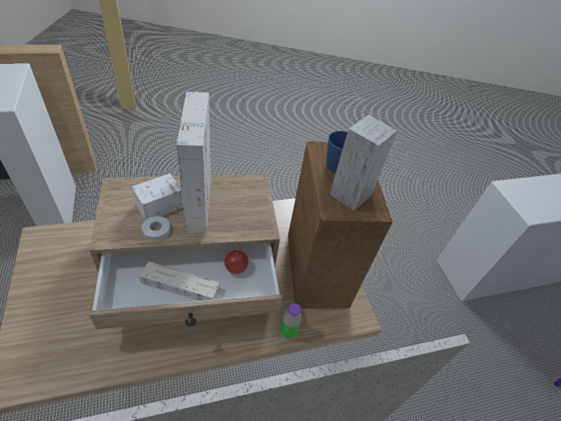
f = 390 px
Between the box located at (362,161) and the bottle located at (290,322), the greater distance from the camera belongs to the bottle.
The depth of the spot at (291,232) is 1273 mm.
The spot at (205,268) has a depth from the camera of 1099 mm.
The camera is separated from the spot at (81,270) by 1173 mm.
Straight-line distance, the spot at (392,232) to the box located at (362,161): 1951 mm.
